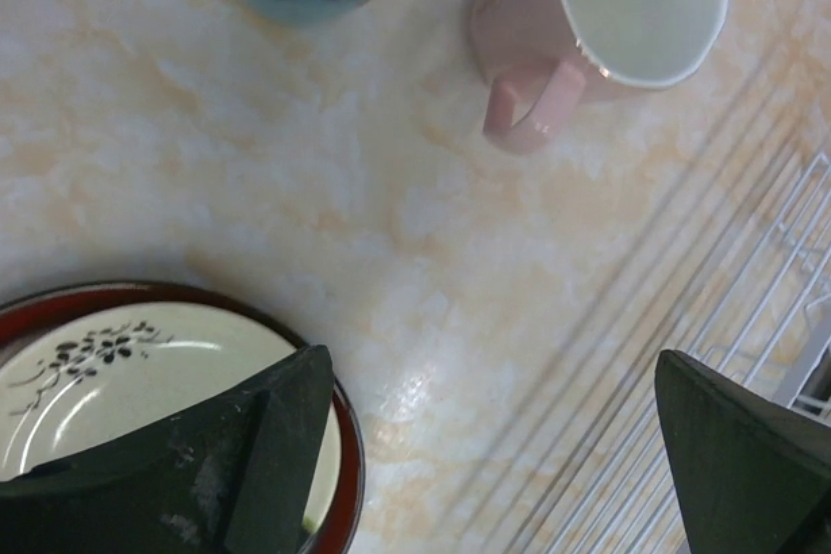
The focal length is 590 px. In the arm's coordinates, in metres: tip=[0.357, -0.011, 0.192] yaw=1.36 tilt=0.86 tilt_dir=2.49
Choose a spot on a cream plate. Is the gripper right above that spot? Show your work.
Cream plate: pixel (147, 357)
Where the gripper would land: (341, 291)
Gap right in the image ~ -0.088 m
Gap up in the image ~ -0.023 m
Image right, in the arm's axes = (cos(yaw), sin(yaw)) = (cos(1.36), sin(1.36)) = (0.209, 0.978)
Image up, in the arm's axes = (-sin(yaw), cos(yaw)) = (-0.978, 0.209)
Move = gap right * image right + gap up * image up = -0.088 * (0.209, 0.978) + (-0.023) * (-0.978, 0.209) = (0.004, -0.091) m
Target = tip + move = (0.357, -0.011) + (0.004, -0.091) = (0.361, -0.102) m
Distance to move = sqrt(0.004**2 + (-0.091)**2) = 0.091 m
Lined up (within 0.02 m)? 0.091 >= 0.02, so no
